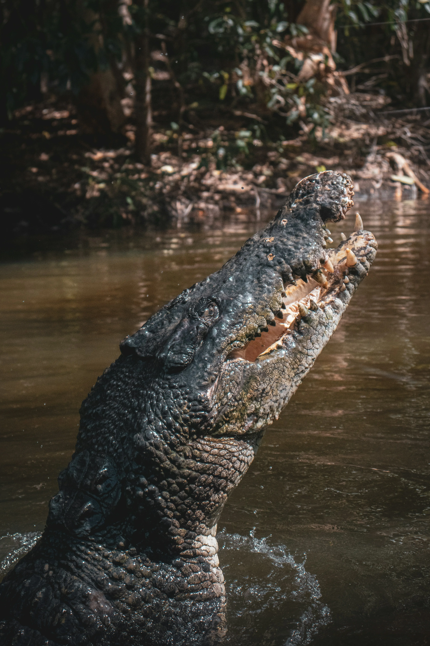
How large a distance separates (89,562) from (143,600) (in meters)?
0.21

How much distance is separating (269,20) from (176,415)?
38.0 ft

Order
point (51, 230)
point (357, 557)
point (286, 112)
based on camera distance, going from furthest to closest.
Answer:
1. point (286, 112)
2. point (51, 230)
3. point (357, 557)

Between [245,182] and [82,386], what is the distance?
9.87 meters

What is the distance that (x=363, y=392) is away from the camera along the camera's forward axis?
4.03 meters

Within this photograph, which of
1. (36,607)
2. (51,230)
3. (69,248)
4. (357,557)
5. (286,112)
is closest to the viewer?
(36,607)

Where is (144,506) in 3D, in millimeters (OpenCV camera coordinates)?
(-220, 571, 2103)

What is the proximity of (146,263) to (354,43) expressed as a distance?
12298 mm

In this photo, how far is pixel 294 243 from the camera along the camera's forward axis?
2607mm

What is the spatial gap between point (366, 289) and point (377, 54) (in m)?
14.4

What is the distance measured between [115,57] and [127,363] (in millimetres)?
10203

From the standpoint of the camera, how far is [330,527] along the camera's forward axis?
2754mm

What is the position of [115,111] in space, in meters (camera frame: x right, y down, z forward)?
(-2.09, -4.44, 14.11)

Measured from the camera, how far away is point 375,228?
9025 mm

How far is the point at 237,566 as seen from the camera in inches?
101

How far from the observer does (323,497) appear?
300cm

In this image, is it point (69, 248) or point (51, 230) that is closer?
point (69, 248)

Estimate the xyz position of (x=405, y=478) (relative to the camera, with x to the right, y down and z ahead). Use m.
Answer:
(0.87, 0.71, 3.10)

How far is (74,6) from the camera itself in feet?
31.6

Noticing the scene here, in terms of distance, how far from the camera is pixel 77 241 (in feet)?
33.8

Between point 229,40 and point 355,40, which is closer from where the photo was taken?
point 229,40

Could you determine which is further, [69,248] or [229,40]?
[229,40]

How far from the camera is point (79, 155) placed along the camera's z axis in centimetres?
1385
